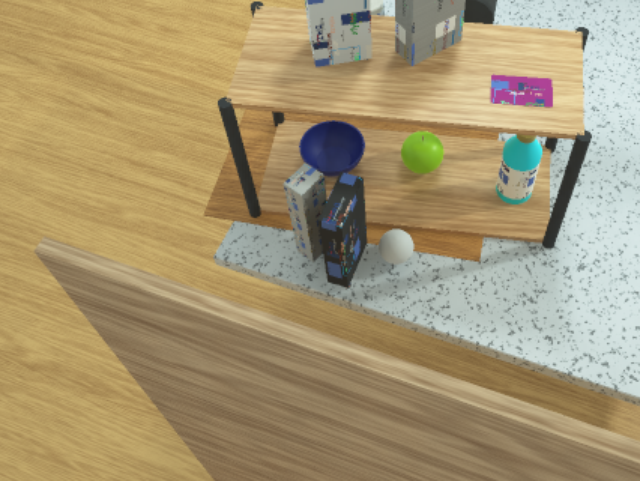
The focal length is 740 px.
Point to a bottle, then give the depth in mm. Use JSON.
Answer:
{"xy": [519, 169], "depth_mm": 1161}

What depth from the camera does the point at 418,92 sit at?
3.395ft

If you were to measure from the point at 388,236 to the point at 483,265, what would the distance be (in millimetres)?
165

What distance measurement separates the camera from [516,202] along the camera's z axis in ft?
4.058

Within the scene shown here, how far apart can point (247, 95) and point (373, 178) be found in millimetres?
324

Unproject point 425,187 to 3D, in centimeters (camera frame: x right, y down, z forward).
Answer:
(18.3, -9.2, 127.6)

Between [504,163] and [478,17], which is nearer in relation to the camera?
[504,163]

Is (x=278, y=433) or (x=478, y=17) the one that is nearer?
(x=278, y=433)

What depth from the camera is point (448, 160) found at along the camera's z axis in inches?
51.30

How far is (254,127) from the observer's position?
139.1 cm

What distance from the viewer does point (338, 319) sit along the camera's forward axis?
1956mm

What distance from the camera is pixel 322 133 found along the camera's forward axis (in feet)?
4.346

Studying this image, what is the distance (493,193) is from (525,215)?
68 millimetres

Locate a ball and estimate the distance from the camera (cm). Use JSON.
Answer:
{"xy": [395, 247], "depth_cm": 116.9}

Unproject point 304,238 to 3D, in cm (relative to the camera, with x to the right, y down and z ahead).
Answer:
(-2.5, -0.4, 117.7)

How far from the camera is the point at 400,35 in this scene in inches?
40.98

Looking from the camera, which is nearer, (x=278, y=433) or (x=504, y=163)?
(x=278, y=433)

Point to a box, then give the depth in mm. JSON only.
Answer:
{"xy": [343, 229], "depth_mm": 1054}

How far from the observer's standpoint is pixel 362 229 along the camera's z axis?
117.7 cm

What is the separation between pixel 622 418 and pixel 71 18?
2190 mm
